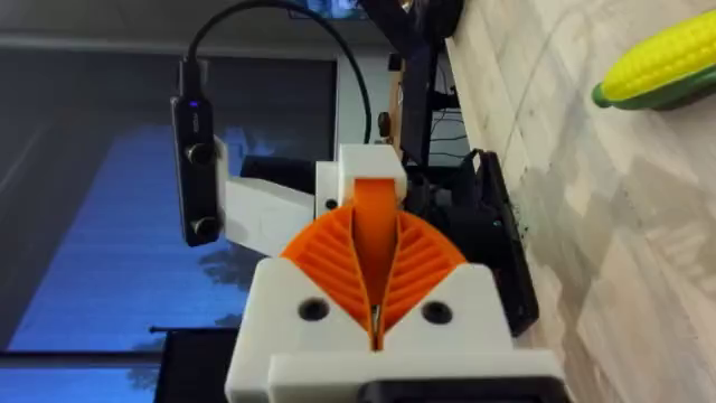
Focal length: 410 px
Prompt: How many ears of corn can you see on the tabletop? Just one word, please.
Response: One

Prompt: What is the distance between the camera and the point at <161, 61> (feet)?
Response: 9.4 feet

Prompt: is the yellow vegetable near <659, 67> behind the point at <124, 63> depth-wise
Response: no

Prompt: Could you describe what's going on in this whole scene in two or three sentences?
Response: The view is turned sideways and shows a white gripper with ribbed orange fingers beside a light wooden tabletop. A yellow ear of corn with a green base lies on the table, and black equipment and cables are nearby. Large windows with a bluish tint fill the background.

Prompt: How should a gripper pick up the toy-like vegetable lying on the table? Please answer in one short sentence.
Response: Close the fingers gently around the middle of the corn and lift it straight off the table.

